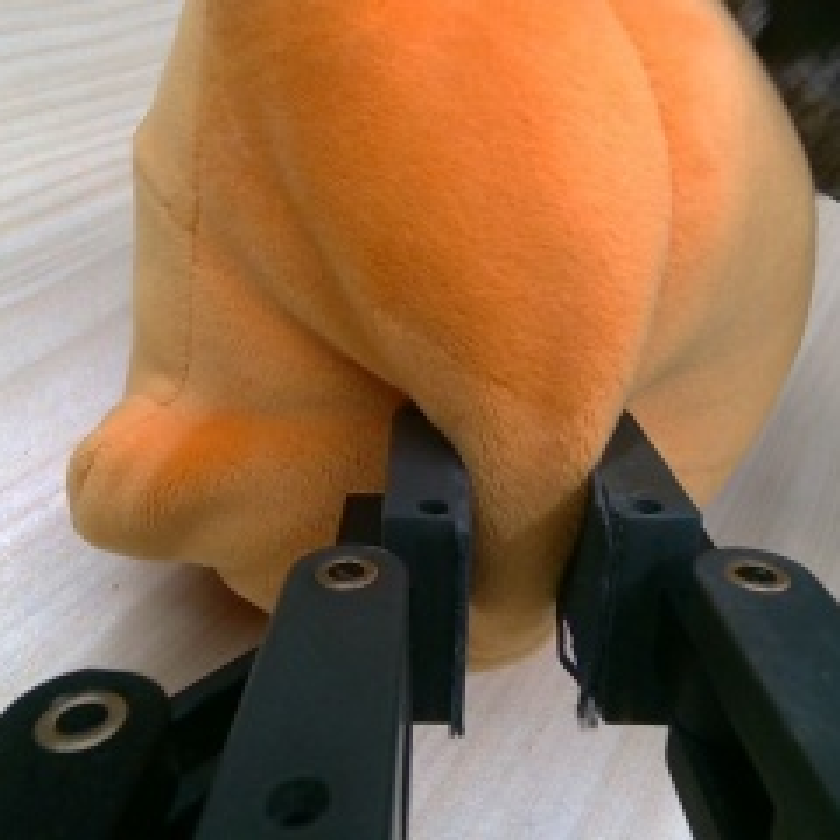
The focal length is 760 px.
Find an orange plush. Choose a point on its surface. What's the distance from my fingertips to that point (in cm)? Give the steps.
Where the fingertips would meet: pixel (505, 470), depth ≈ 11.4 cm
Orange plush: pixel (474, 190), depth ≈ 7.7 cm
Ahead = object depth − fingertip depth = 7.7 − 11.4 = -3.7 cm
Right of the fingertips ≈ -0.6 cm
Down from the fingertips ≈ -3.1 cm
Straight-line distance = √(ahead² + right² + down²) = √((-3.7)² + (-0.6)² + (-3.1)²) = 4.9 cm
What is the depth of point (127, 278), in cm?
19.1
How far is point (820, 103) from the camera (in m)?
0.135
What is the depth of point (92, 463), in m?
0.102
